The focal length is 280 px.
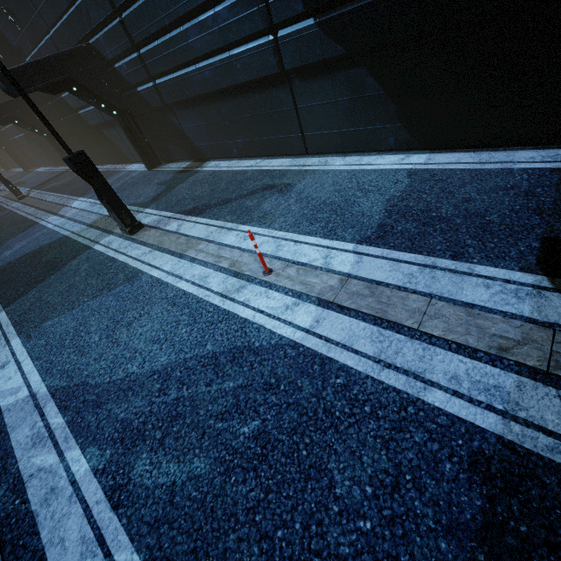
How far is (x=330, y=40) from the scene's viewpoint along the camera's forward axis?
20.4 ft

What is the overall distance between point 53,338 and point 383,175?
826 centimetres

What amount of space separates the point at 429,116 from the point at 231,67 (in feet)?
18.5

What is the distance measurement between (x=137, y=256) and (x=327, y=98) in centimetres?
658

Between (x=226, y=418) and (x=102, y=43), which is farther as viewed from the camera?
(x=102, y=43)

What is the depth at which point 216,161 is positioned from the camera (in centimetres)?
1159

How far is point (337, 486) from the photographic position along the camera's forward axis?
2729mm

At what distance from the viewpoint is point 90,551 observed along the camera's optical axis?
2984mm

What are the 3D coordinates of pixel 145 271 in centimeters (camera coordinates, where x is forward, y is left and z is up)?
(692, 334, 23)

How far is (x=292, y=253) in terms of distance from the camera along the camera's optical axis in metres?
5.60

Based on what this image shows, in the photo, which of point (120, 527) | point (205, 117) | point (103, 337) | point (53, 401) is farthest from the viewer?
point (205, 117)

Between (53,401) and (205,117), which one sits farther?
(205,117)

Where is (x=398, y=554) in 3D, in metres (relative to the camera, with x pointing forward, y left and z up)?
(2.29, -0.96, -2.23)

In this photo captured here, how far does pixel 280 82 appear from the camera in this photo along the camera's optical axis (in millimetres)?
7793

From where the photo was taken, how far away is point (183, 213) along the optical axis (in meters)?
8.76

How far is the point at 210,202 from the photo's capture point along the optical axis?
28.5 ft

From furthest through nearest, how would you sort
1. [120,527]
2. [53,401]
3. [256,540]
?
[53,401], [120,527], [256,540]

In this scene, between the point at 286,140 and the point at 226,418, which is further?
the point at 286,140

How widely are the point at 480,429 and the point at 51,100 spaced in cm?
2500

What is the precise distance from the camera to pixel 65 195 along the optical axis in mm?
16125

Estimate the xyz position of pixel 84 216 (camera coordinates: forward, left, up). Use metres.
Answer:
(11.75, 8.21, 2.66)

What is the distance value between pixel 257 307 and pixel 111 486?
2.98m

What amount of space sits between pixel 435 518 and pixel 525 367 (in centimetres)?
178
